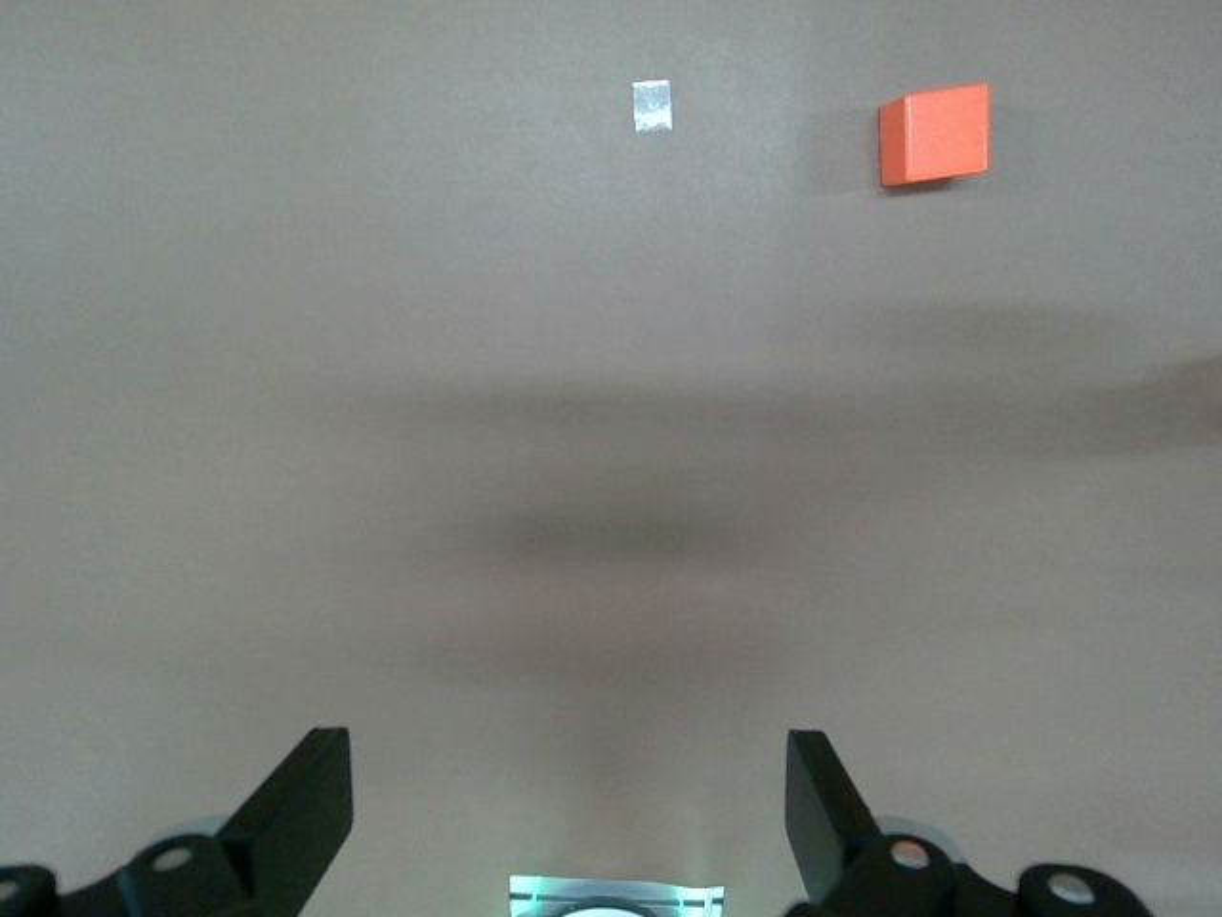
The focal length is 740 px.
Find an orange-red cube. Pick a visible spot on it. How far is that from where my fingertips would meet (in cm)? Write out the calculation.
Where the fingertips would meet: pixel (570, 746), depth ~ 16.4 cm
Orange-red cube: pixel (936, 128), depth ~ 44.2 cm
Ahead = object depth - fingertip depth = 44.2 - 16.4 = 27.8 cm
Right of the fingertips ~ 20.3 cm
Down from the fingertips ~ -26.6 cm
Total distance = sqrt(ahead**2 + right**2 + down**2) = sqrt(27.8**2 + 20.3**2 + (-26.6)**2) = 43.5 cm
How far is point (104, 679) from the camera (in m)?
0.62
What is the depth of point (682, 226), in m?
0.50
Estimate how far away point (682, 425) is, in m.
0.54
